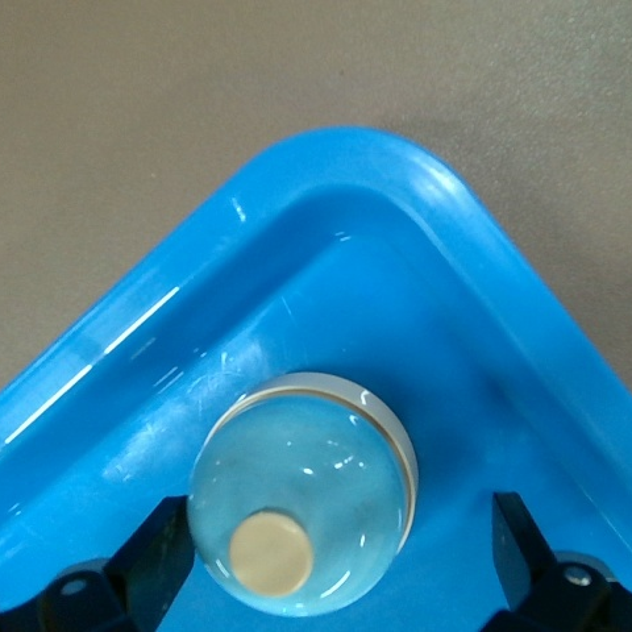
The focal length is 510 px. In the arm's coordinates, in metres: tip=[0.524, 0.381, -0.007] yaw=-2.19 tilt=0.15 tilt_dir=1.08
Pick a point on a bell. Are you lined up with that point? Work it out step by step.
Bell: pixel (303, 507)
Where the gripper would land: (341, 503)
Offset right in the picture ≈ 0.000 m
Offset up in the picture ≈ 0.021 m
Picture right, in the arm's axes = (cos(yaw), sin(yaw)) = (cos(-2.19), sin(-2.19)) = (-0.580, -0.814)
Picture up, in the arm's axes = (-sin(yaw), cos(yaw)) = (0.814, -0.580)
Move = offset right × picture right + offset up × picture up = 0.000 × (-0.580, -0.814) + 0.021 × (0.814, -0.580) = (0.017, -0.012) m
Goal = tip + move = (0.524, 0.381) + (0.017, -0.012) = (0.541, 0.369) m
Length of the move = √(0.017² + (-0.012)²) = 0.021 m
Lined up (within 0.02 m)? 0.021 ≥ 0.02, so no
